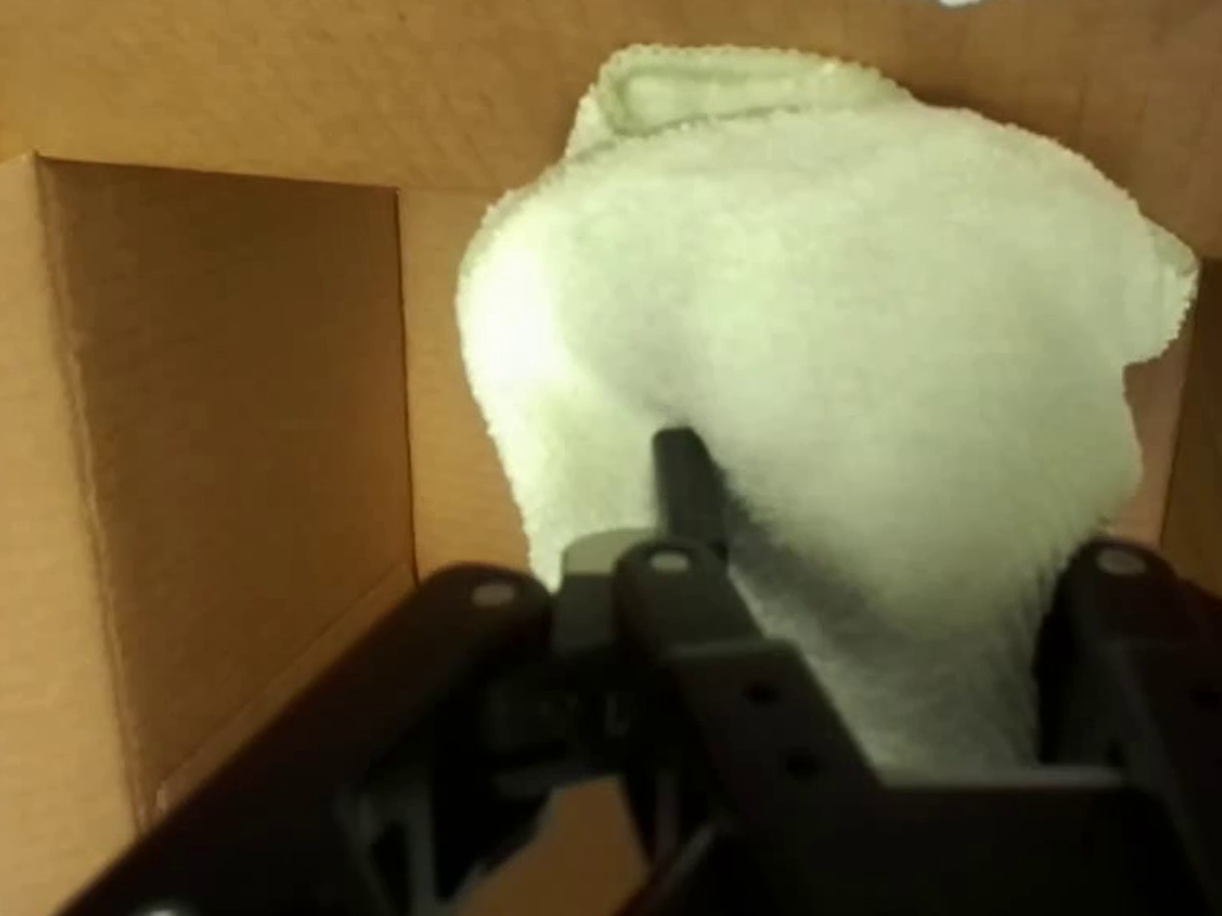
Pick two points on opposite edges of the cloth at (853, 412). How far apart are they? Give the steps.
Actual size ≈ 9.5 cm
Opposite edges: (463, 261), (1110, 513)
Apparent size = √((1110 - 463)² + (513 - 261)²) = 694 px
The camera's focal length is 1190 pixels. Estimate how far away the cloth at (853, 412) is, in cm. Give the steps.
Distance from the camera = focal length × actual size / apparent size = 1190 × 9.5 / 694 = 16.3 cm
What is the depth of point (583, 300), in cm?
16.5
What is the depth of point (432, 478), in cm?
48.0
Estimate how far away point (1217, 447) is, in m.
0.346
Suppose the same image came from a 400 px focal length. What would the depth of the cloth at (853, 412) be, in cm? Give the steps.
Distance from the camera = focal length × actual size / apparent size = 400 × 9.5 / 694 = 5.5 cm
